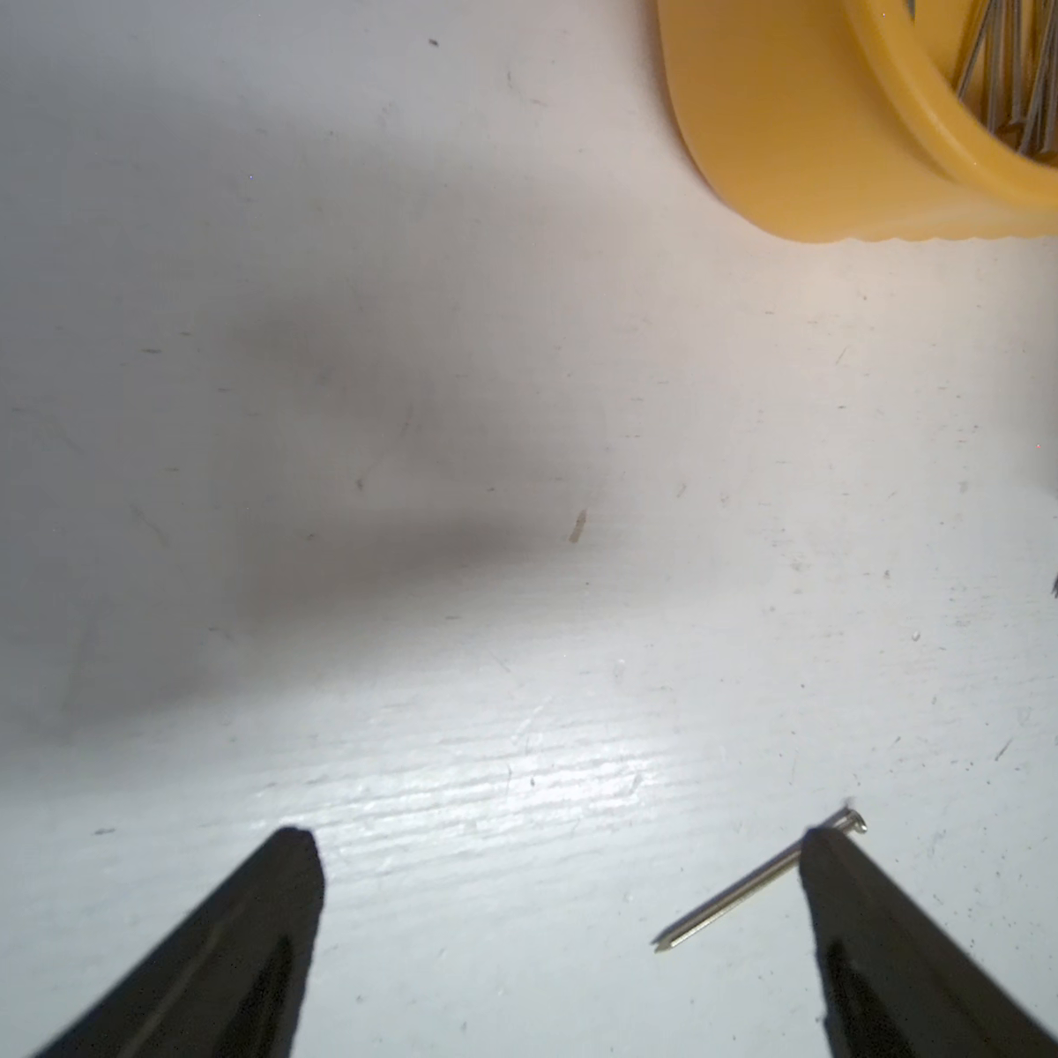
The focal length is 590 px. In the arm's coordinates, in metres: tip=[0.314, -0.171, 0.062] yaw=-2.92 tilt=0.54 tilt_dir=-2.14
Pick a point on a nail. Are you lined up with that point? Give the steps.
Nail: pixel (677, 931)
Spot straight below the gripper: (483, 725)
Offset right in the picture ≈ 0.055 m
Offset up in the picture ≈ -0.066 m
Picture right, in the arm's axes = (cos(yaw), sin(yaw)) = (cos(-2.92), sin(-2.92)) = (-0.976, -0.220)
Picture up, in the arm's axes = (-sin(yaw), cos(yaw)) = (0.220, -0.976)
Move = offset right × picture right + offset up × picture up = 0.055 × (-0.976, -0.220) + (-0.066) × (0.220, -0.976) = (-0.068, 0.052) m
New position = tip + move = (0.314, -0.171) + (-0.068, 0.052) = (0.246, -0.119) m
Distance to move = √((-0.068)² + 0.052²) = 0.086 m
Lined up (within 0.02 m)? 0.086 ≥ 0.02, so no
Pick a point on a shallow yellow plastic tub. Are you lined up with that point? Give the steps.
Shallow yellow plastic tub: pixel (836, 141)
Spot straight below the gripper: (483, 725)
Offset right in the picture ≈ 0.053 m
Offset up in the picture ≈ 0.112 m
Picture right, in the arm's axes = (cos(yaw), sin(yaw)) = (cos(-2.92), sin(-2.92)) = (-0.976, -0.220)
Picture up, in the arm's axes = (-sin(yaw), cos(yaw)) = (0.220, -0.976)
Move = offset right × picture right + offset up × picture up = 0.053 × (-0.976, -0.220) + 0.112 × (0.220, -0.976) = (-0.027, -0.121) m
New position = tip + move = (0.314, -0.171) + (-0.027, -0.121) = (0.287, -0.292) m
Distance to move = √((-0.027)² + (-0.121)²) = 0.124 m
Lined up (within 0.02 m)? 0.124 ≥ 0.02, so no
